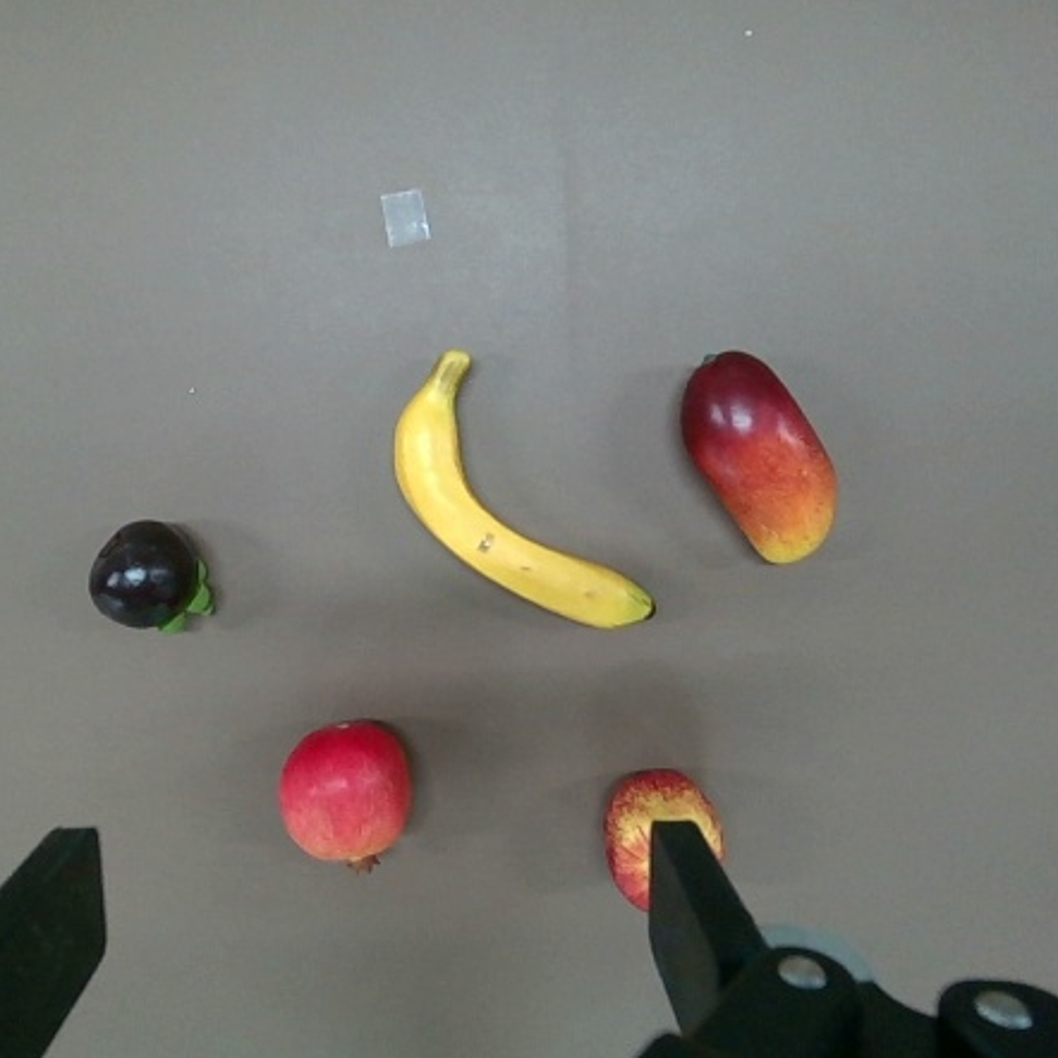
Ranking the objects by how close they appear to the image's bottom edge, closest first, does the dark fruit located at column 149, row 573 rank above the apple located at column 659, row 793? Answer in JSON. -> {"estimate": "no"}
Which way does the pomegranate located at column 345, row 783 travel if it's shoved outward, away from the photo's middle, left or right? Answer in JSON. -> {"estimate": "left"}
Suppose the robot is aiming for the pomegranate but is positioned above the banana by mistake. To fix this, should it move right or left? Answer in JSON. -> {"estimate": "left"}
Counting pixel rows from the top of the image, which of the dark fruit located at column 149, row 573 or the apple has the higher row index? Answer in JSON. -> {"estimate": "the apple"}
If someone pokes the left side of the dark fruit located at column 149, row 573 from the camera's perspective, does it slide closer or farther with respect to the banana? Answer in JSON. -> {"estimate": "closer"}
